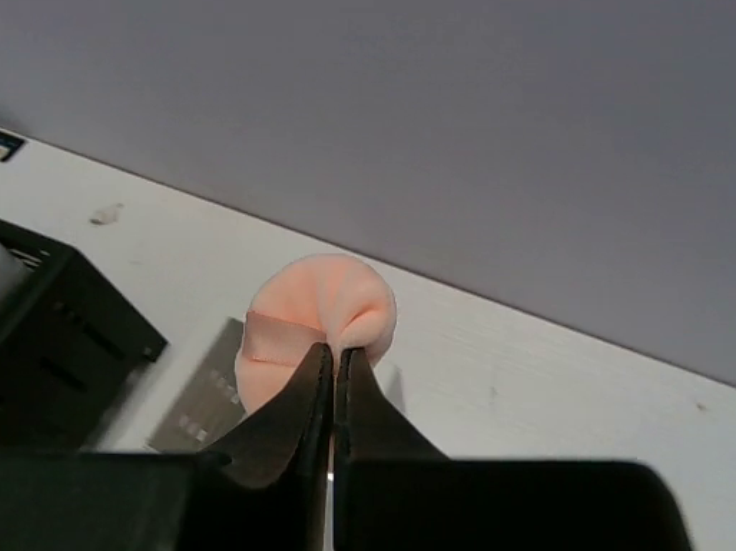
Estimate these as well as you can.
Measured from the camera, pixel 613,258 is 0.327m away.
The distance from pixel 730,176 to pixel 219,388 is 0.268m.
From the viewpoint of this photo, pixel 730,176 is 0.250m away.
When pixel 265,142 and pixel 219,388 are compared by camera distance, the farther is pixel 265,142.
